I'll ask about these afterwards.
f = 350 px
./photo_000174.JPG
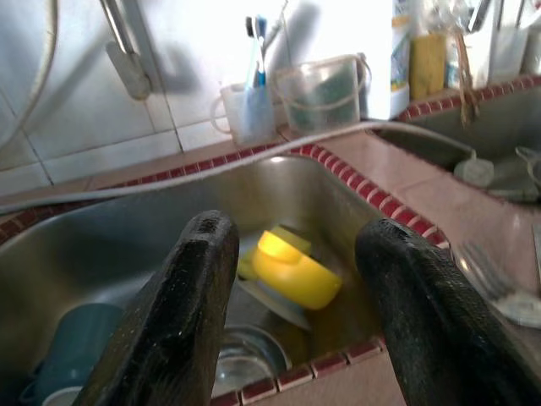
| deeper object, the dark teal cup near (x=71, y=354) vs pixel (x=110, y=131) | pixel (x=110, y=131) |
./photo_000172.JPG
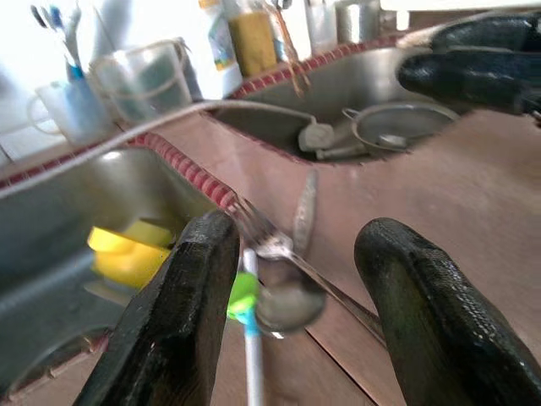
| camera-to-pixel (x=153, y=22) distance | 50.9 cm |
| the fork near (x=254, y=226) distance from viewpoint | 24.4 cm |
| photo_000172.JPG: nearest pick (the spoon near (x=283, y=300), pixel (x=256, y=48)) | the spoon near (x=283, y=300) |
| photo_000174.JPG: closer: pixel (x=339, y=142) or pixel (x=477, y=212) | pixel (x=477, y=212) |
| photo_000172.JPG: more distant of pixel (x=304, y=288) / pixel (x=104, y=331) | pixel (x=104, y=331) |
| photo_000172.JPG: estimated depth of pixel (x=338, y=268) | 19.9 cm |
